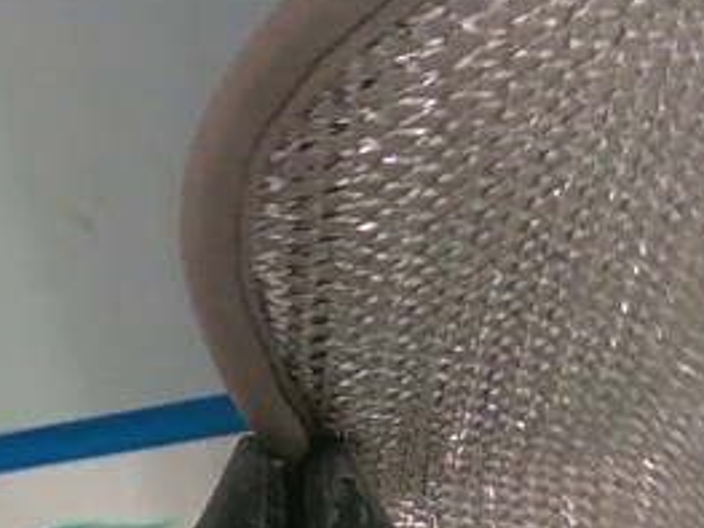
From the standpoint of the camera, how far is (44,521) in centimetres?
20.3

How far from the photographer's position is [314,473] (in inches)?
4.99

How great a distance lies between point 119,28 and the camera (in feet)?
1.231

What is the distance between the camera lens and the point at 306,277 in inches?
4.98

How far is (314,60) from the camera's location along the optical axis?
0.381ft

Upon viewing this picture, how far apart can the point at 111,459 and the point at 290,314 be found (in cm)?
7.6

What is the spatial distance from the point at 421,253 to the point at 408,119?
1.6cm

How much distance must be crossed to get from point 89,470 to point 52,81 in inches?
8.49

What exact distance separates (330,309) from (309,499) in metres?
0.022

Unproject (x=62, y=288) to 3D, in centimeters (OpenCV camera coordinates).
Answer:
(-9.5, 0.8, 37.5)

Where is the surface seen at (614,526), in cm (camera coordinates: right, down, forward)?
(3.6, 3.7, 16.1)

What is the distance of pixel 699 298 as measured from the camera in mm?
146

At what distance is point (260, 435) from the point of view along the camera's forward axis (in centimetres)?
13.6

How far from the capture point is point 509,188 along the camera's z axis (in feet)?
0.420

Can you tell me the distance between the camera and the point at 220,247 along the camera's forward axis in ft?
0.404

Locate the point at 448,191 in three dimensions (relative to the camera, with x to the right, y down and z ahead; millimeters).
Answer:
(10, -8, 126)
